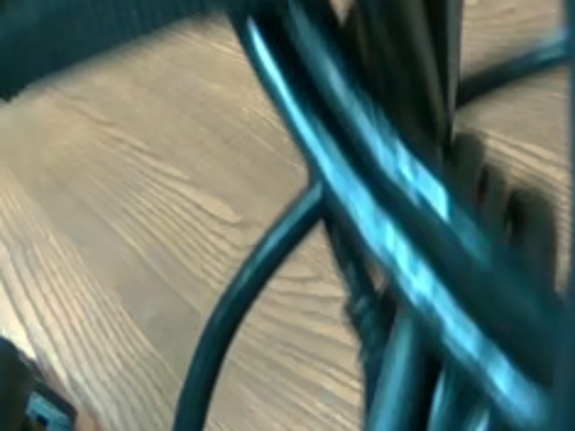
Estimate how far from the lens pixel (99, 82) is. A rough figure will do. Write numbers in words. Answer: Ninety-two centimetres
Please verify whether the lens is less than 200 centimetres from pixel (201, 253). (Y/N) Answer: Y
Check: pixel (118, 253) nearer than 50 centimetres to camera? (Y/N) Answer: N
